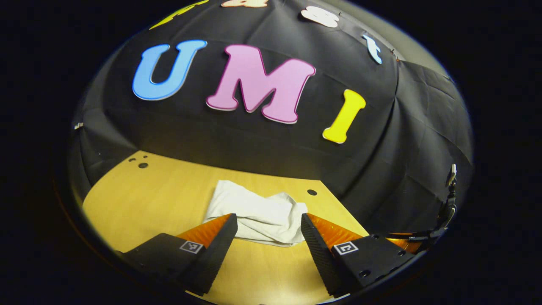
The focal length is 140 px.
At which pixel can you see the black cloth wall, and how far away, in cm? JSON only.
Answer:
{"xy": [254, 153], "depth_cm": 56.5}

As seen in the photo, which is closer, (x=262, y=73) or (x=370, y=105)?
(x=262, y=73)

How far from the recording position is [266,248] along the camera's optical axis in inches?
11.48

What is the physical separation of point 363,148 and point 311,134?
1.181 ft

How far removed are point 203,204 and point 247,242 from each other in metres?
0.208

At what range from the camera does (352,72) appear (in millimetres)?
395

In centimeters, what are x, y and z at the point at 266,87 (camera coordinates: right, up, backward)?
(-1.7, 26.1, -40.5)

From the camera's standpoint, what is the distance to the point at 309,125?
0.516 meters

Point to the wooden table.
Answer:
[148,199]

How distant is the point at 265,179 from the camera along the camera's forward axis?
629 millimetres

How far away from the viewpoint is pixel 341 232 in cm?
8.7

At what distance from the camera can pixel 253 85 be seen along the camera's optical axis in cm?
39.4

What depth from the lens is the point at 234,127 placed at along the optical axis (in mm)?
480

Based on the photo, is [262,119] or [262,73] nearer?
[262,73]

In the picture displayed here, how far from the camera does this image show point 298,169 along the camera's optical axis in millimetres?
654

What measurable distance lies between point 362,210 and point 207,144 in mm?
944

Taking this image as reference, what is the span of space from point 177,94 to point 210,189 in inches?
16.95

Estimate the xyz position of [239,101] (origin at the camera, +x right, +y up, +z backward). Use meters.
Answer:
(-0.107, 0.210, -0.422)

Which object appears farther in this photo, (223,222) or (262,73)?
(262,73)
